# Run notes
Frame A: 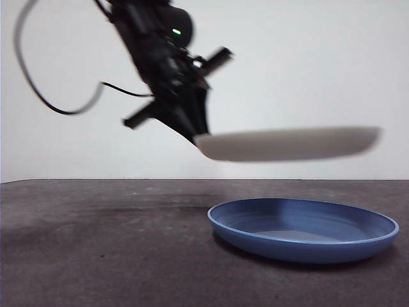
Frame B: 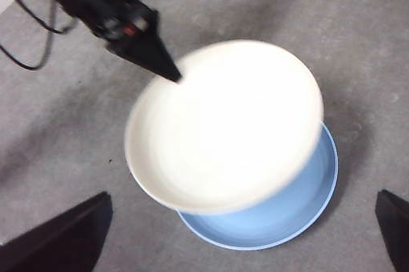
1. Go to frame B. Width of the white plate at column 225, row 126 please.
~0.195 metres.
